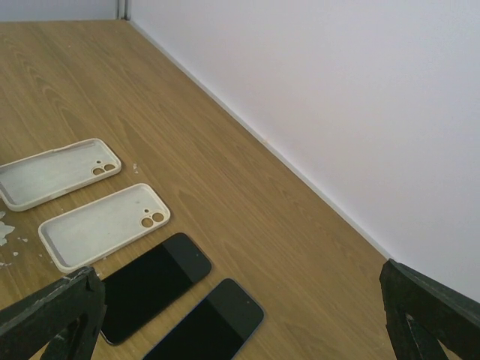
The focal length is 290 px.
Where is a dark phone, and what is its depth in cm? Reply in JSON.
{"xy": [159, 277], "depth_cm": 35.9}
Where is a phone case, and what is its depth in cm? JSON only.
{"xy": [37, 179], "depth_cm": 39.4}
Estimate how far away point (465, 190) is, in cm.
42.8
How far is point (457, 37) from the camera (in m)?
0.369
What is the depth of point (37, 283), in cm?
31.9
